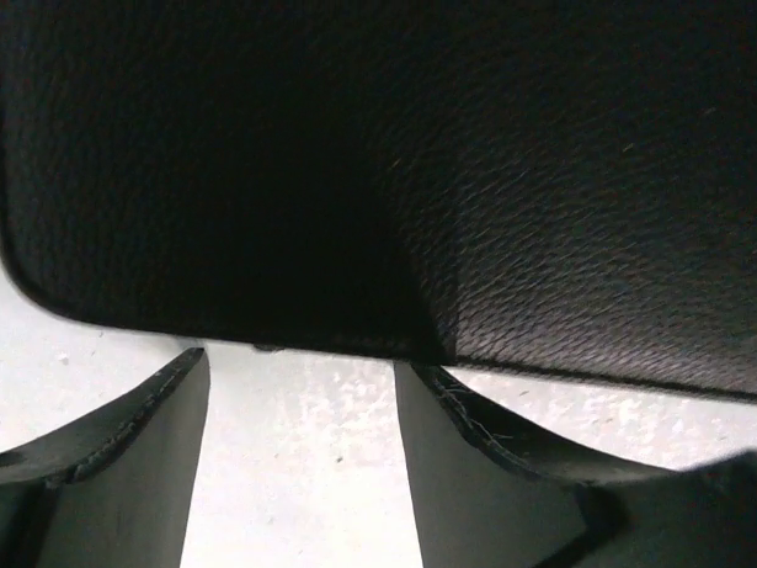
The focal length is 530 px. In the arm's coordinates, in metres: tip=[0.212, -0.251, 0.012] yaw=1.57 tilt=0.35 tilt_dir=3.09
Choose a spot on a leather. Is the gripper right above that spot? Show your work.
Leather: at (500, 185)
Where the gripper would land: (300, 357)
Error right in the image ~ 0.038 m
Error up in the image ~ 0.059 m
Image right, in the arm's axes = (cos(yaw), sin(yaw)) = (cos(1.57), sin(1.57)) = (0.001, 1.000)
Image up, in the arm's axes = (-sin(yaw), cos(yaw)) = (-1.000, 0.001)
Move = error right * image right + error up * image up = 0.038 * (0.001, 1.000) + 0.059 * (-1.000, 0.001) = (-0.059, 0.038) m
Goal = tip + move = (0.212, -0.251) + (-0.059, 0.038) = (0.153, -0.213) m
Length of the move = sqrt((-0.059)**2 + 0.038**2) = 0.070 m
Lined up (within 0.02 m)? 0.070 >= 0.02, so no
